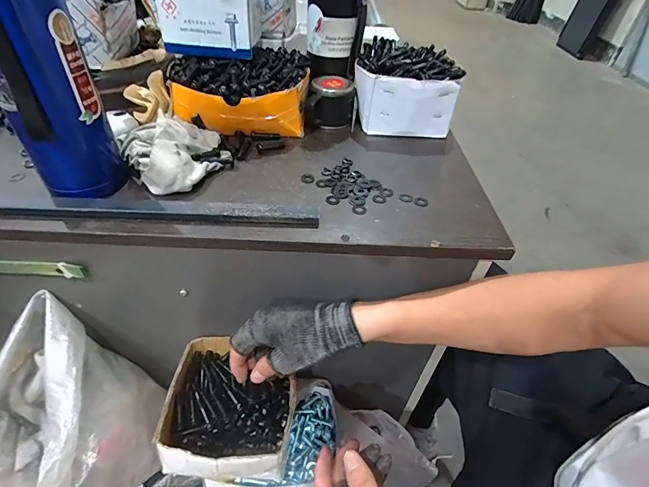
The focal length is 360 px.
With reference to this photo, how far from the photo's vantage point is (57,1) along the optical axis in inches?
11.88

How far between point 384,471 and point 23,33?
0.511m

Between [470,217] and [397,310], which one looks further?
[470,217]

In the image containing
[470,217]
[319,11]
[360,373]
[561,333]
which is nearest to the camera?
[561,333]

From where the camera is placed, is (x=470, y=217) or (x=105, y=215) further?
(x=470, y=217)

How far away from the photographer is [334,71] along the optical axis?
0.531 m

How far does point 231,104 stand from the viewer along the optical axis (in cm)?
44.5

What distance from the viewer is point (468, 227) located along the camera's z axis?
380 millimetres

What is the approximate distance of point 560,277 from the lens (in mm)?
344

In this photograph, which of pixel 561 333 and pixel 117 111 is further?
pixel 117 111

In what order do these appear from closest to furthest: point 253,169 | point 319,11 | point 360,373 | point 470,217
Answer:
point 470,217
point 253,169
point 319,11
point 360,373

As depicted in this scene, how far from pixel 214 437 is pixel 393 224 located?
1.034 ft

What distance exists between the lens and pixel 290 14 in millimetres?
546

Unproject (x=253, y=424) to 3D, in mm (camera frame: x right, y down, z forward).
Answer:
(-84, 213, 425)

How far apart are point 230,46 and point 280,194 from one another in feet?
0.716

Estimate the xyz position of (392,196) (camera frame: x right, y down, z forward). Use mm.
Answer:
(79, -55, 416)

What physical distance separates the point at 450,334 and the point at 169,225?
299 mm

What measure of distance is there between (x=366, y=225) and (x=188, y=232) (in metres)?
0.177

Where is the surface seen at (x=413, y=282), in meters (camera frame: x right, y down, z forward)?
(0.098, 0.043, 0.395)

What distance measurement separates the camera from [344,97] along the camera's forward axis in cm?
50.5

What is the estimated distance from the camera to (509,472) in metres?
0.404

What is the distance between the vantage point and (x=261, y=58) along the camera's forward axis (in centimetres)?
48.6
